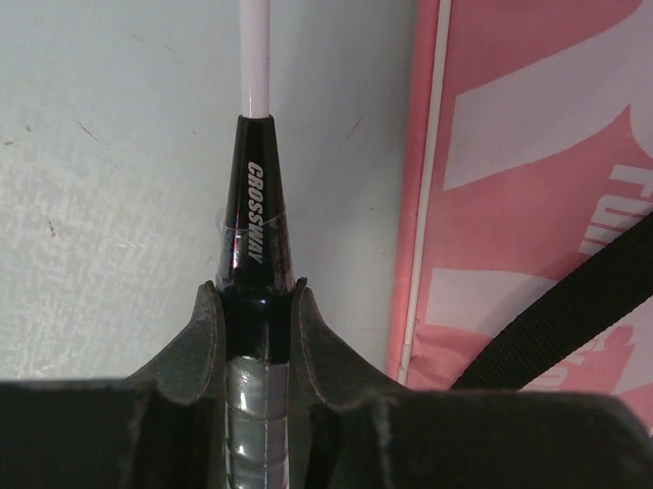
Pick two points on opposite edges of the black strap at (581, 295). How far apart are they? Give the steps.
True size ≈ 1.9 cm
Opposite edges: (567, 276), (606, 328)
Apparent size = sqrt((606 - 567)^2 + (328 - 276)^2) = 65 px
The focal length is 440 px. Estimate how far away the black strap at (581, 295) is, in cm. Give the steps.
Distance = focal length * true size / apparent size = 440 * 1.9 / 65 = 12.9 cm
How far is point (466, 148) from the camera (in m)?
0.136
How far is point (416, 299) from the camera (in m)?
0.168
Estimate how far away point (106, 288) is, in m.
0.177
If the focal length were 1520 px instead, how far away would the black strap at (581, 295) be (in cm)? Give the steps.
Distance = focal length * true size / apparent size = 1520 * 1.9 / 65 = 44.4 cm
